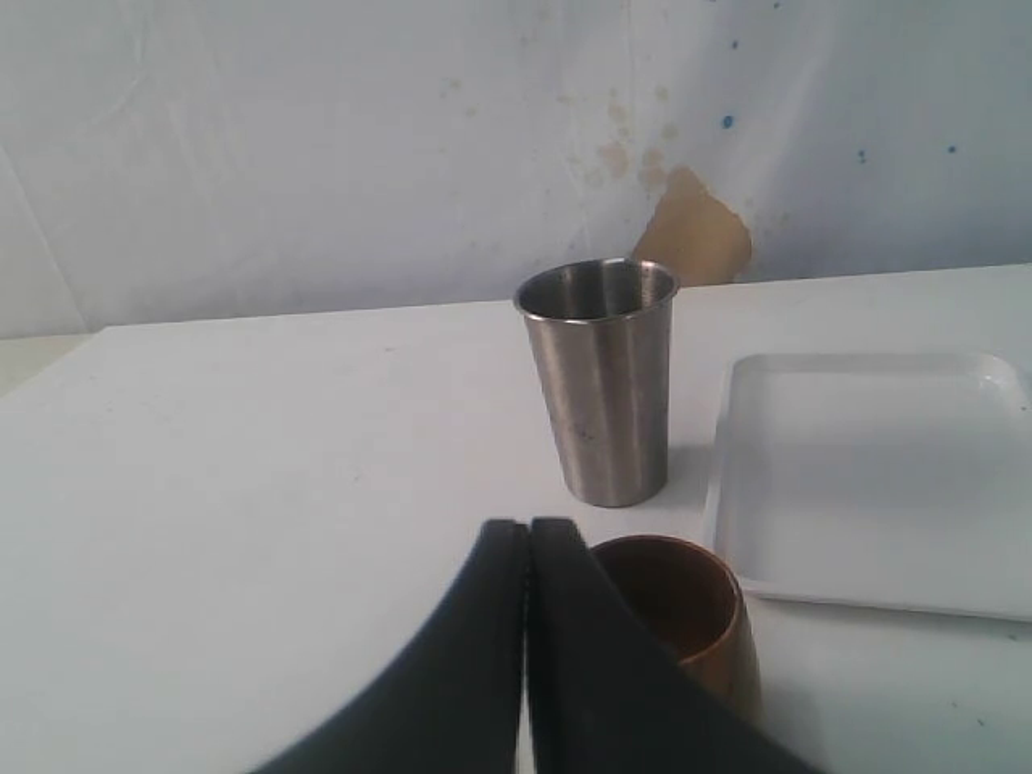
The real width of the steel tumbler is roughly 7 centimeters.
Depth comparison of the steel tumbler and the squat brown cup: the farther is the steel tumbler.
The object referred to as the steel tumbler is roughly 14 centimeters long.
Measured from the camera, the white tray is 42 centimeters away.
